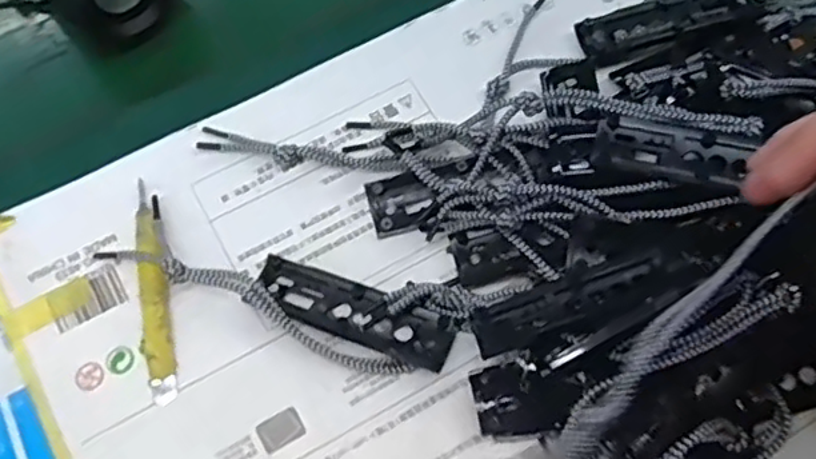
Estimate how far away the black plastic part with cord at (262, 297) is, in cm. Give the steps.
Edge pixels: (139, 195), (523, 289)
True size ≈ 18.8 cm
Apparent size = √((523 − 139)² + (289 − 195)²) = 395 px
Focal length ≈ 780 px
Distance = focal length × true size / apparent size = 780 × 18.8 / 395 = 37.1 cm
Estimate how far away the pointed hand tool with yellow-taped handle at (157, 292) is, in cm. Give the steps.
Edge pixels: (142, 179), (163, 405)
True size ≈ 11.0 cm
Apparent size = √((163 − 142)² + (405 − 179)²) = 227 px
Distance = focal length × true size / apparent size = 780 × 11.0 / 227 = 37.8 cm
